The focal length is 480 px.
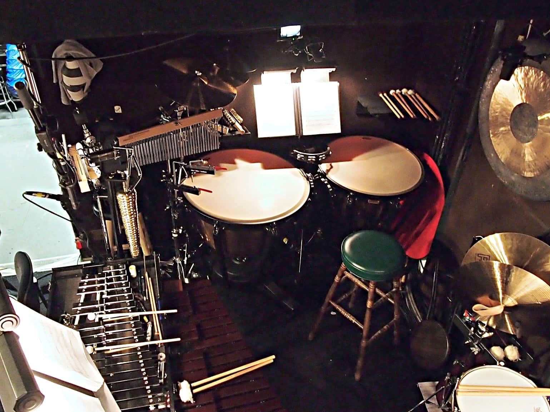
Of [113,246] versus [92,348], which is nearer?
[92,348]

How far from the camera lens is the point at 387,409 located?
11.0ft

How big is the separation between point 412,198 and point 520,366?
142 cm

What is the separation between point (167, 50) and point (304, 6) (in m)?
2.18

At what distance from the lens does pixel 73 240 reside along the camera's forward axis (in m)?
4.79

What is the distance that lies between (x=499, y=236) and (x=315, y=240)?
5.17 feet

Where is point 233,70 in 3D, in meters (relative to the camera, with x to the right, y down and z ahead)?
(-0.27, -0.90, 3.17)

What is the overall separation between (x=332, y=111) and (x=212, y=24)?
265cm

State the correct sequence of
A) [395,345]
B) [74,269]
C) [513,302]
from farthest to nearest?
[395,345] → [74,269] → [513,302]

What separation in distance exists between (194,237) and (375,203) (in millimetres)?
1430

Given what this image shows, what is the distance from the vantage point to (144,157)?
3.41 m

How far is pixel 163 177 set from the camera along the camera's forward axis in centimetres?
347

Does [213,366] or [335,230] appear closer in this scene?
[213,366]

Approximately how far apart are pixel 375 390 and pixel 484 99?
7.05 feet

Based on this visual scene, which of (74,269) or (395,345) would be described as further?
(395,345)

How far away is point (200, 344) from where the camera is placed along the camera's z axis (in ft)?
9.85

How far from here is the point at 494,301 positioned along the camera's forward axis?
2.73 m

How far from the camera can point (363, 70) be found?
152 inches

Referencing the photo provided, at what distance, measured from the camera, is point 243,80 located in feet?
10.2

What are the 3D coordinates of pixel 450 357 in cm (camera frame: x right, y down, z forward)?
(132, 114, 362)

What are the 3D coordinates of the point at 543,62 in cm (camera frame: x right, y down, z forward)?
(139, -74, 251)

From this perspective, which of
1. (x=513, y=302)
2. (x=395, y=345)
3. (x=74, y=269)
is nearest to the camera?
(x=513, y=302)

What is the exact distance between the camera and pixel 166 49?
10.8 feet
